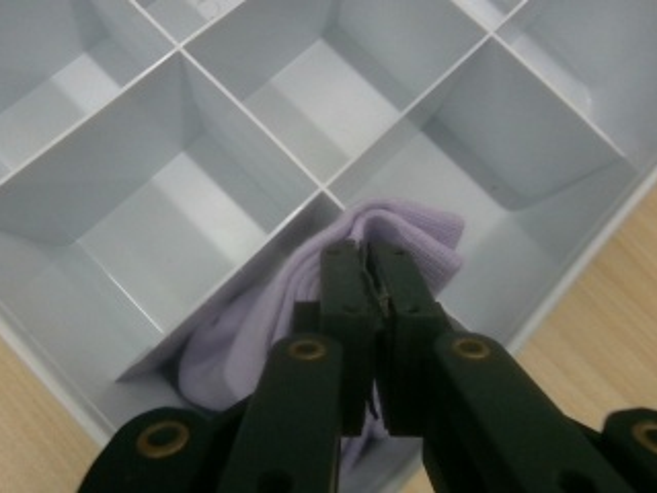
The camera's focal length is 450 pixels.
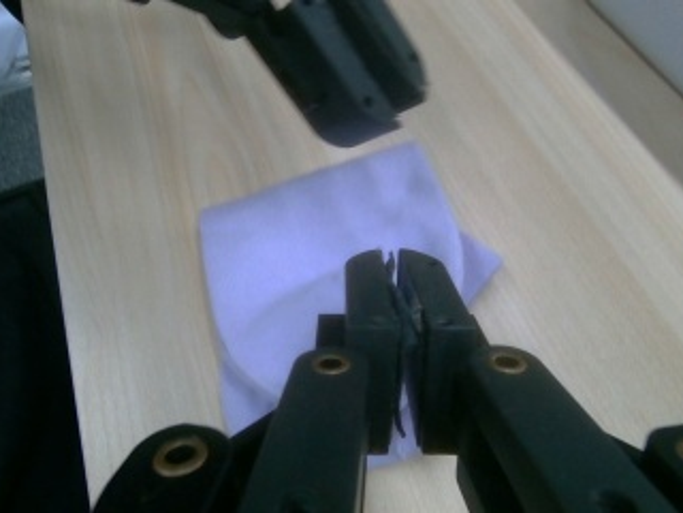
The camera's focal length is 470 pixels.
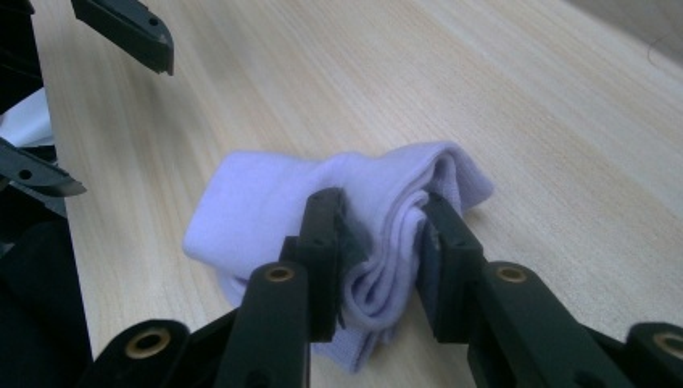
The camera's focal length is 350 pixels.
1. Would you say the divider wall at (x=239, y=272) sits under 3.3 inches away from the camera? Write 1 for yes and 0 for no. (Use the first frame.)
0
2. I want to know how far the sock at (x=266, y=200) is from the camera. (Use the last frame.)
The sock at (x=266, y=200) has a depth from the camera of 3.7 inches.
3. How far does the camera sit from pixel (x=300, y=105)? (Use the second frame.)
Pixel (x=300, y=105) lies at roughly 4.9 inches from the camera.
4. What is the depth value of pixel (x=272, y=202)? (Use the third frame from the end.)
The camera is separated from pixel (x=272, y=202) by 7.1 inches.
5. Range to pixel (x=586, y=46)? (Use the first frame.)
Looking through the camera, pixel (x=586, y=46) is about 7.8 inches away.
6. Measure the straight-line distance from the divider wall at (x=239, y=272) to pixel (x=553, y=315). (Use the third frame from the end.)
A straight line from the divider wall at (x=239, y=272) to pixel (x=553, y=315) would be 5.5 inches long.
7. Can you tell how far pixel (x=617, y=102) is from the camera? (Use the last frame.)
The depth of pixel (x=617, y=102) is 4.6 inches.
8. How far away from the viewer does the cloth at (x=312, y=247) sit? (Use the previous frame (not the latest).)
The estimated depth of the cloth at (x=312, y=247) from the camera is 6.6 inches.
